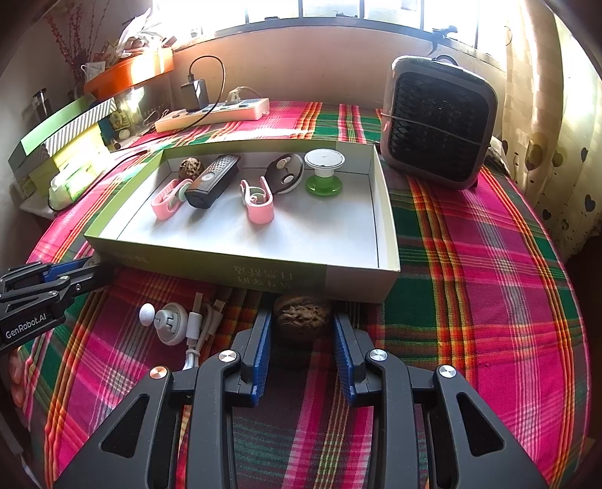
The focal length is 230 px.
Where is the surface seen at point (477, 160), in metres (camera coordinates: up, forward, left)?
(0.085, 0.170, -0.174)

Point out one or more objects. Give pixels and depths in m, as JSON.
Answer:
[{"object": "black remote", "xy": [212, 181], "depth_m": 0.191}, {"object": "shallow green box", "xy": [241, 271], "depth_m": 0.127}, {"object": "walnut", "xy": [301, 317], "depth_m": 0.108}]

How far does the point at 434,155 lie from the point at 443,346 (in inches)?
7.02

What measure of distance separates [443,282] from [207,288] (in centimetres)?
16.3

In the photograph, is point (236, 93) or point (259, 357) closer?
point (259, 357)

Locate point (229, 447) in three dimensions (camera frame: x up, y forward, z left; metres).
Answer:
(-0.055, 0.043, 0.019)

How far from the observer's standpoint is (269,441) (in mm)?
84

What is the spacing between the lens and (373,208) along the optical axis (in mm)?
192

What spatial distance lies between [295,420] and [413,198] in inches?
8.13

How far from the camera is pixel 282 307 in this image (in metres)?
0.11

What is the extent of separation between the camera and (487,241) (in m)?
0.17

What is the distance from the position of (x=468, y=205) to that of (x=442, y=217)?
5.2 centimetres

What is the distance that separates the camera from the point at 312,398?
0.329 feet

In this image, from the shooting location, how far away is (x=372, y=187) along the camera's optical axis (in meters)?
0.20

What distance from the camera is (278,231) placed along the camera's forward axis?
177mm

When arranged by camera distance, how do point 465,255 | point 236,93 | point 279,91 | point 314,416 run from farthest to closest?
point 279,91, point 236,93, point 465,255, point 314,416

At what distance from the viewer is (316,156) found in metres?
0.19

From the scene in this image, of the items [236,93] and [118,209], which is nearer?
[118,209]
